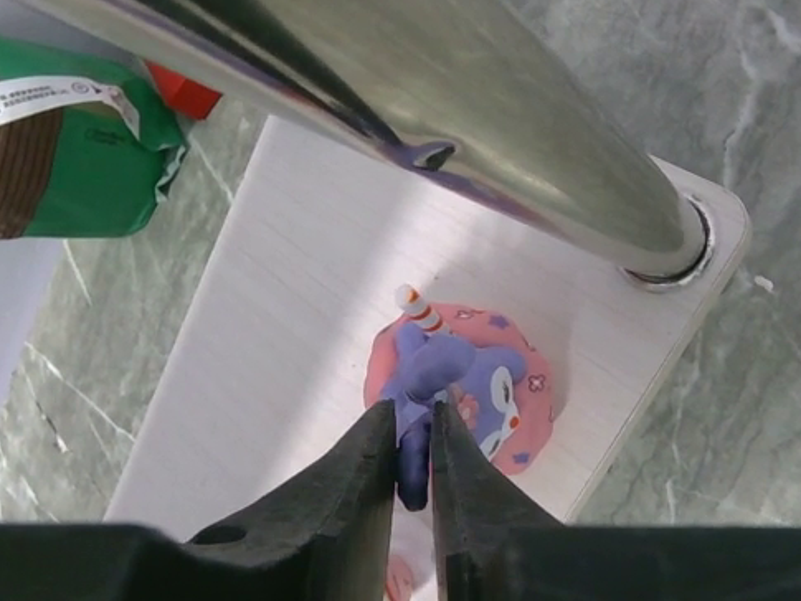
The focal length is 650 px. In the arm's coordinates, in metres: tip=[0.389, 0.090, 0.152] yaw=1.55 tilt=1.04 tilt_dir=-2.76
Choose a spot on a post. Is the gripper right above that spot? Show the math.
Post: pixel (387, 47)
Spot straight below the gripper: (486, 412)
Gap right in the picture ~ 0.047 m, after correcting for the viewing angle (in raw pixels, the point is left of the landing spot)
Gap up in the picture ~ 0.045 m
Picture right, in the arm's axes = (cos(yaw), sin(yaw)) = (cos(1.55), sin(1.55)) = (0.021, 1.000)
Picture up, in the arm's axes = (-sin(yaw), cos(yaw)) = (-1.000, 0.021)
Move = gap right * picture right + gap up * picture up = 0.047 * (0.021, 1.000) + 0.045 * (-1.000, 0.021) = (-0.044, 0.048) m
Target = tip + move = (0.389, 0.090) + (-0.044, 0.048) = (0.345, 0.138) m
Distance to move = sqrt((-0.044)**2 + 0.048**2) = 0.065 m
Lined up (within 0.02 m)? 0.065 >= 0.02, so no
